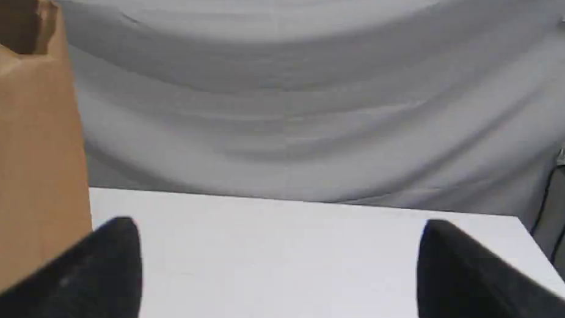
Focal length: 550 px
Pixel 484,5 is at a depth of 1.113 meters.
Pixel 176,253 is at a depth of 0.589 meters.
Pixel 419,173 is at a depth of 1.291 meters.
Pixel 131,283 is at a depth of 0.114 meters.
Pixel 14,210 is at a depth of 0.373 meters.
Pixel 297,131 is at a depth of 1.249 meters.
